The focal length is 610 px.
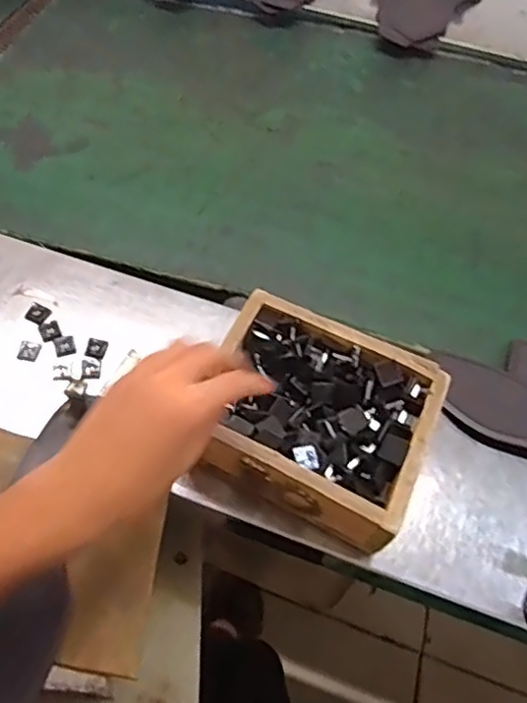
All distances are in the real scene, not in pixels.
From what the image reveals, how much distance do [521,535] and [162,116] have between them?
62.4cm

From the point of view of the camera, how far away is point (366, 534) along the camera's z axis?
46.8 cm

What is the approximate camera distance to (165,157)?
2.417ft

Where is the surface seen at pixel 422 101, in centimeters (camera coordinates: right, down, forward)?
(21.4, -34.2, 83.2)

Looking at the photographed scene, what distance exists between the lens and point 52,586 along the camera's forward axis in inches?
16.30

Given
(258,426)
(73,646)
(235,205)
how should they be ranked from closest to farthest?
1. (73,646)
2. (258,426)
3. (235,205)

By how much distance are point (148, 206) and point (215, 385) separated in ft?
1.259

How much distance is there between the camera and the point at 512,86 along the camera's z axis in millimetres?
883

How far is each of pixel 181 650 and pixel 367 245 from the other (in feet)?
1.467

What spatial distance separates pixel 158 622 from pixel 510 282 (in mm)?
512

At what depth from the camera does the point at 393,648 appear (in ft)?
4.046

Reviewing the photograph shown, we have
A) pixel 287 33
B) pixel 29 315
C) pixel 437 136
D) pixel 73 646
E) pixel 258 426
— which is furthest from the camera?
pixel 287 33

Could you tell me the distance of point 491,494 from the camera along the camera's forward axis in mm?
541

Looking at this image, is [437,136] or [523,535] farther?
[437,136]

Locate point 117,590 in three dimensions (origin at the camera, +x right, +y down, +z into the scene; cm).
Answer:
(-10.2, 16.4, 42.3)

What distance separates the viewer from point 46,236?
65.9 centimetres

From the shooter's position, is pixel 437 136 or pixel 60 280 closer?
pixel 60 280

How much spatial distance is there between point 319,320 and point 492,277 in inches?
10.62

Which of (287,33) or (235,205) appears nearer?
(235,205)

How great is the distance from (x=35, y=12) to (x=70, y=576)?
87.5 centimetres

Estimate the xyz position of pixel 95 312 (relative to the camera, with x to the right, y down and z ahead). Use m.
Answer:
(-0.163, -0.038, 0.571)

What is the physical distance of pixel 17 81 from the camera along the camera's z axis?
80.3 cm

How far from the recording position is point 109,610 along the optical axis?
1.371ft
